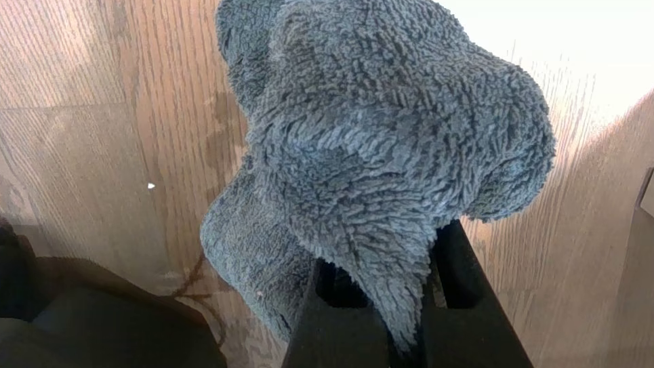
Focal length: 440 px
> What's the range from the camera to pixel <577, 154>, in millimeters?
Maybe 505 millimeters.
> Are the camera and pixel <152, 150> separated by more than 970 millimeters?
no
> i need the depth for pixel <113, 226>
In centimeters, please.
I'd say 50 centimeters.
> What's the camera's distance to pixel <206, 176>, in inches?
The camera is 19 inches from pixel <206, 176>.
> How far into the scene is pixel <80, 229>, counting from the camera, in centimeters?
The camera is 50 centimeters from pixel <80, 229>.
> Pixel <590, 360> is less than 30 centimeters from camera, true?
no
